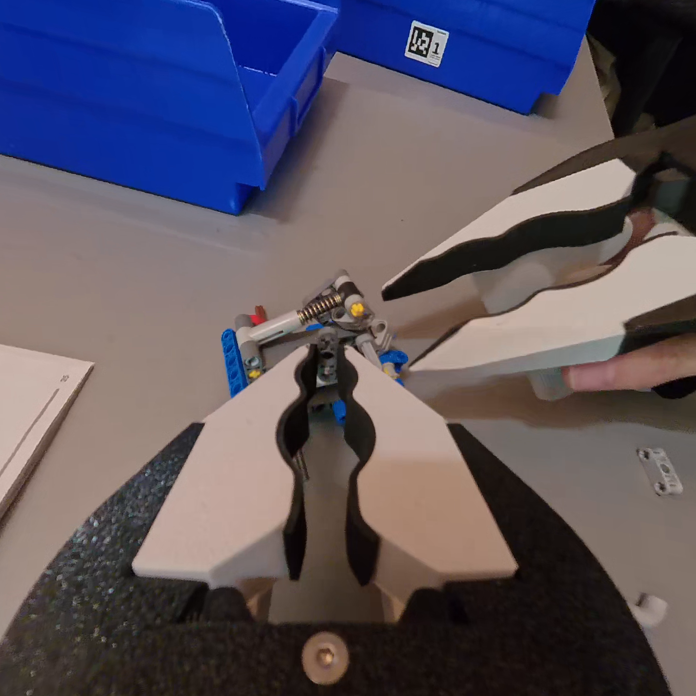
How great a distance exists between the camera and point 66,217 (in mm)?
229

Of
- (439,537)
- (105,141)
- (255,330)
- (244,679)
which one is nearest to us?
(244,679)

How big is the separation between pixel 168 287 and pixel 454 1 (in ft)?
1.366

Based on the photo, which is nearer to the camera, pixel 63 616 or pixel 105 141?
pixel 63 616

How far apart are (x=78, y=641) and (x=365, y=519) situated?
0.048 metres

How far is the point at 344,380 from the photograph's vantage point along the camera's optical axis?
0.397 feet

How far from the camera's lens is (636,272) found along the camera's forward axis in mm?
129

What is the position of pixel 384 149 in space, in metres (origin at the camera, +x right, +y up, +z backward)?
(0.027, 0.154, -0.330)

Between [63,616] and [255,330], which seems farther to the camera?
[255,330]

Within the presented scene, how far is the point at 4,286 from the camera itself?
193mm

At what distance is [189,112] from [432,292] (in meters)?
0.159

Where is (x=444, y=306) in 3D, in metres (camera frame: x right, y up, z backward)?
(0.057, 0.023, -0.238)

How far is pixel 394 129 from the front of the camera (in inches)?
13.79

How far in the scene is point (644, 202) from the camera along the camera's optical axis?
0.547 ft

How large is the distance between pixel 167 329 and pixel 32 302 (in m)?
0.068

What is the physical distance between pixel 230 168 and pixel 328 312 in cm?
12.3

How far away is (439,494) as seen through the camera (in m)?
0.076

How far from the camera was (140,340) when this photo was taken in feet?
0.619

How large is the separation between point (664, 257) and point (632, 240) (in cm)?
4.9

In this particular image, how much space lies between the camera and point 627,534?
172 mm

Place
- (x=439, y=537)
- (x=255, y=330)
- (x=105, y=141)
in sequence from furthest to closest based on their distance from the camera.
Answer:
(x=105, y=141), (x=255, y=330), (x=439, y=537)

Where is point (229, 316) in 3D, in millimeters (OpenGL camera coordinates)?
(-64, 15, -207)

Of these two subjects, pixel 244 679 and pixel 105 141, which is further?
pixel 105 141
